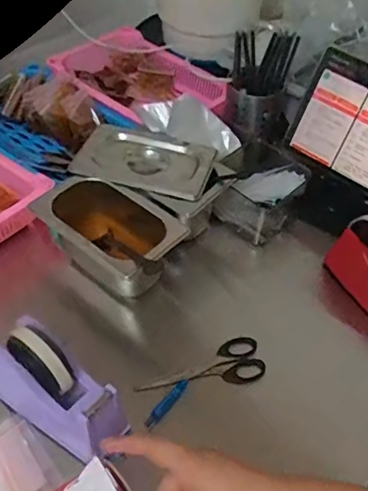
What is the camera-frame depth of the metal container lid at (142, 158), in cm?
69.6
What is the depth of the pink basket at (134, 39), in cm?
91.5
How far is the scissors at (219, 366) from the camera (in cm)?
61.6
